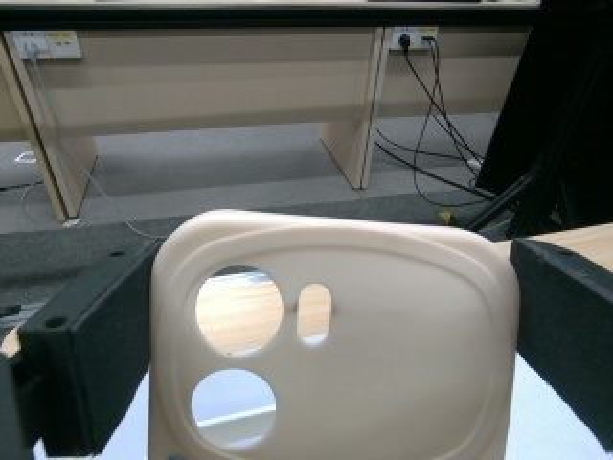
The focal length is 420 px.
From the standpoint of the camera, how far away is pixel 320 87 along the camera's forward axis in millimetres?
1531

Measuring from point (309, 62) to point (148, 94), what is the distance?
567 millimetres

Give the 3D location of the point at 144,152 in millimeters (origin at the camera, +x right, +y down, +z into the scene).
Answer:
(-796, -381, 2023)

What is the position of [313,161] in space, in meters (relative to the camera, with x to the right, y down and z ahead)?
(0.031, -0.327, 2.003)

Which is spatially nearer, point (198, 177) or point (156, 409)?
point (156, 409)

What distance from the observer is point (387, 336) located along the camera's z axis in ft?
0.299

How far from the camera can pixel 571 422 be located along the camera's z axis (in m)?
0.312

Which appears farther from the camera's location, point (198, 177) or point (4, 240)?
point (198, 177)

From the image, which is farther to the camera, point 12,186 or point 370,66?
point 12,186

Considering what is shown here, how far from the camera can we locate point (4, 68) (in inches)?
48.97

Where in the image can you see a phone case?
(328, 336)

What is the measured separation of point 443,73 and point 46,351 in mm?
1698

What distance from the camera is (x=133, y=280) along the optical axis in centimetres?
8.1

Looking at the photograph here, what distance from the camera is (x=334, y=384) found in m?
0.092

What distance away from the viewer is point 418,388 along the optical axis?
0.093 m

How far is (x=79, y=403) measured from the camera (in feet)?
0.215

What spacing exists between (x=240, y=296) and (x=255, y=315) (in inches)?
1.24

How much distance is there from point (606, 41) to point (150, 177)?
1.681 m
